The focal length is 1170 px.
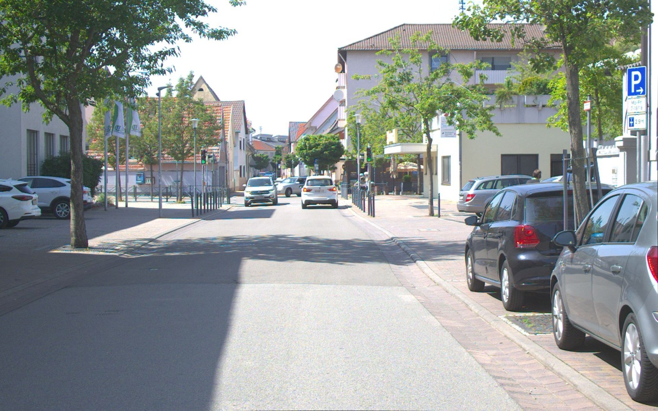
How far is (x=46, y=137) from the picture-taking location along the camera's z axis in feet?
159

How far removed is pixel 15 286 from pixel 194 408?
1016 cm

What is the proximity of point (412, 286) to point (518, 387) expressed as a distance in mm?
8019

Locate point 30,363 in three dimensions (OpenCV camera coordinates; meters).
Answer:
(-2.73, 1.48, 10.82)

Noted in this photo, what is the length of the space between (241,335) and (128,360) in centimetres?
166

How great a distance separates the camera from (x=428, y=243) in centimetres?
2525

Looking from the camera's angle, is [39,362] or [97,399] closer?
[97,399]

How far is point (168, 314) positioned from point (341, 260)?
7803 mm

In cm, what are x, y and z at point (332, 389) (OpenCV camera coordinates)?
(4, 144, 900)

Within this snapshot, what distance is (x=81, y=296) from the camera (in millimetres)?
16664

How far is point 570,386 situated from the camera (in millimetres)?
9102

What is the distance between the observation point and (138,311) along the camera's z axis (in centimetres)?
1448

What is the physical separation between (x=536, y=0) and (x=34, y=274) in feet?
37.1

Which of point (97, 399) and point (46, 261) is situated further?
point (46, 261)

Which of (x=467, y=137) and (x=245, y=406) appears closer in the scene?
(x=245, y=406)

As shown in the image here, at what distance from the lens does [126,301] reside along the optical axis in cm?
1565

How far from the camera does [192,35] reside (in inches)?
1129

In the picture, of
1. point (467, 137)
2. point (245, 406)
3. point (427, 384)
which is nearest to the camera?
point (245, 406)

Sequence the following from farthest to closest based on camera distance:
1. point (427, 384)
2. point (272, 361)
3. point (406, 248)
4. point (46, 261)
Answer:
1. point (406, 248)
2. point (46, 261)
3. point (272, 361)
4. point (427, 384)

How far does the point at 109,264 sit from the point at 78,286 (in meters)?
3.60

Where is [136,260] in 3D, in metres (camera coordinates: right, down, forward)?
(-3.78, 1.16, 23.27)

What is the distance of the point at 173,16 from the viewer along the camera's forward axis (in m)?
25.7

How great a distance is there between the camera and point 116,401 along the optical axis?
8.78 m
